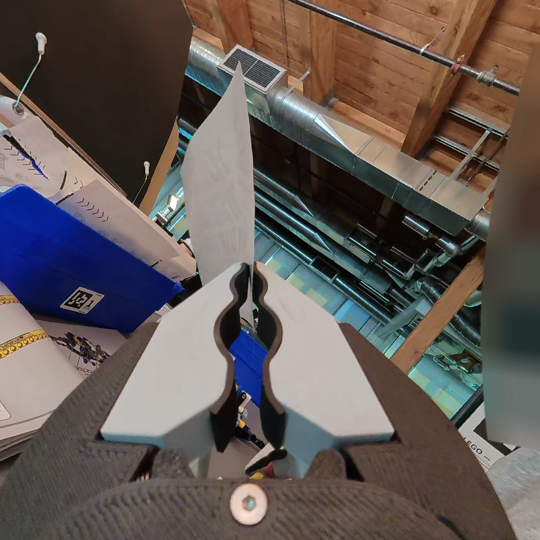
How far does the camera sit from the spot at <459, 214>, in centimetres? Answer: 270.0 centimetres
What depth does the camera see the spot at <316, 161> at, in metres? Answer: 4.605 metres
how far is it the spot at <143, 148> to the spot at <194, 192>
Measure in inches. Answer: 18.4 inches
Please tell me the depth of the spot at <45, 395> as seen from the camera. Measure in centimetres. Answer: 16.5 centimetres
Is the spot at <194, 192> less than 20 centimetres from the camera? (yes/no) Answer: Yes
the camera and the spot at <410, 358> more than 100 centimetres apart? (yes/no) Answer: Yes
